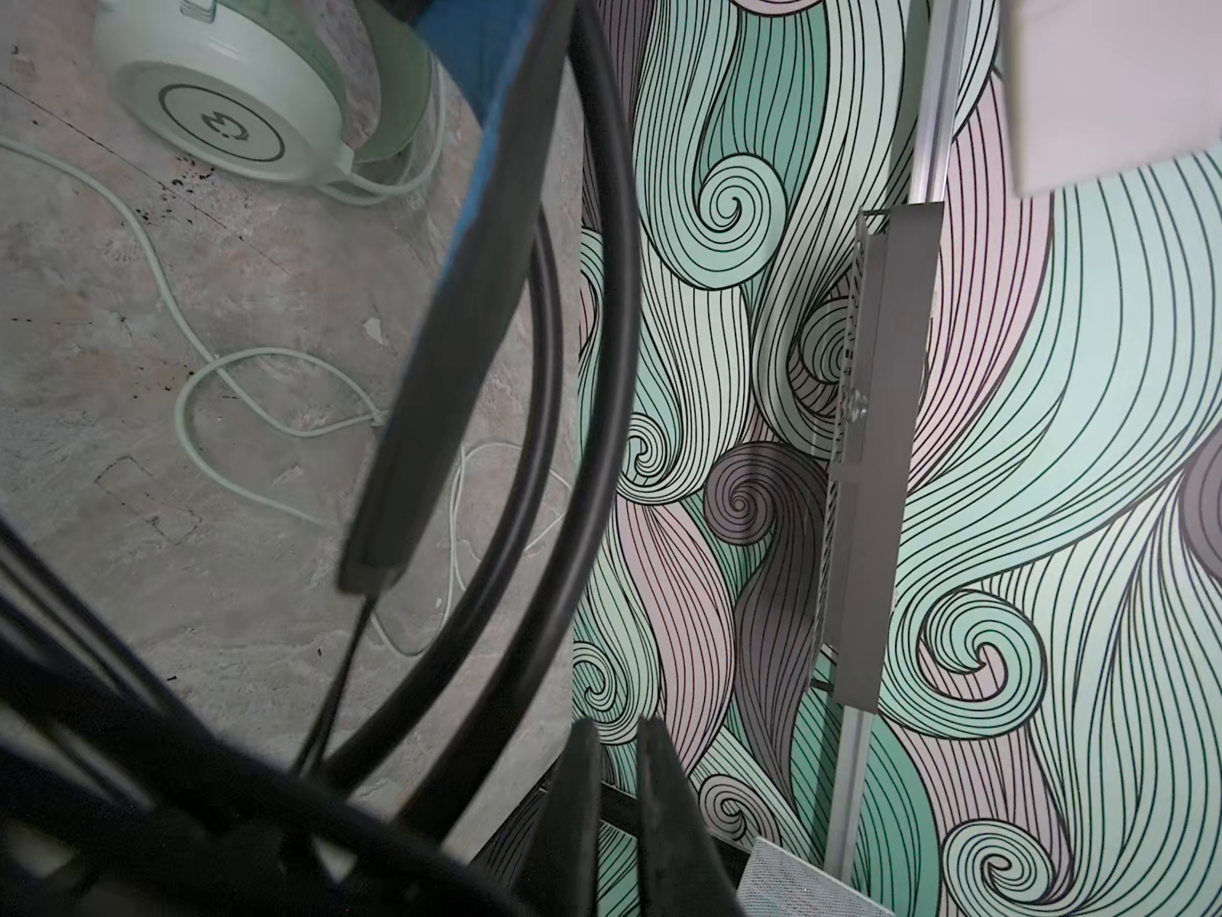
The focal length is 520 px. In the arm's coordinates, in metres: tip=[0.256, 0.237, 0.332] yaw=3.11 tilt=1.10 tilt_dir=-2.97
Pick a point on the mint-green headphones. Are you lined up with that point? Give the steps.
Mint-green headphones: at (225, 74)
Where the gripper would land if lowered straight down: (610, 746)
Offset right in the image ≈ 0.091 m (measured parallel to the ground, though from here the point appears left of the landing spot)
Offset up in the image ≈ 0.162 m
Image right, in the arm's axes = (cos(yaw), sin(yaw)) = (cos(3.11), sin(3.11)) = (-1.000, 0.032)
Image up, in the arm's axes = (-sin(yaw), cos(yaw)) = (-0.032, -1.000)
Move = offset right · image right + offset up · image up = 0.091 · (-1.000, 0.032) + 0.162 · (-0.032, -1.000) = (-0.096, -0.159) m
New position = tip + move = (0.256, 0.237) + (-0.096, -0.159) = (0.160, 0.078) m
Distance to move = √((-0.096)² + (-0.159)²) = 0.186 m
Lined up (within 0.02 m)? 0.186 ≥ 0.02, so no
